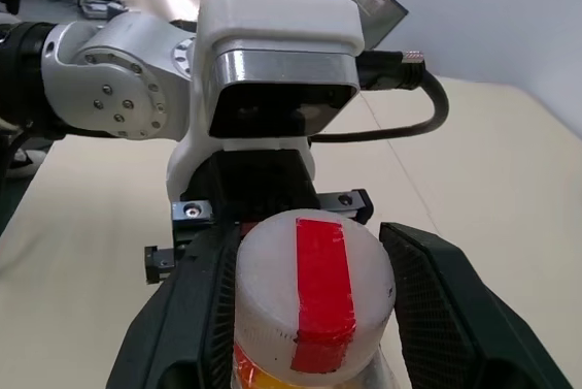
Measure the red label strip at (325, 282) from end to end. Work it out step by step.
True span ≈ 3.4 cm
Opposite edges: (321, 372), (328, 223)
Span in the image = √((328 − 321)² + (372 − 223)²) = 149 px
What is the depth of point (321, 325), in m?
0.082
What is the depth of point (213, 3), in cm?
10.0
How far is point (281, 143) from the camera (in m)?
0.152
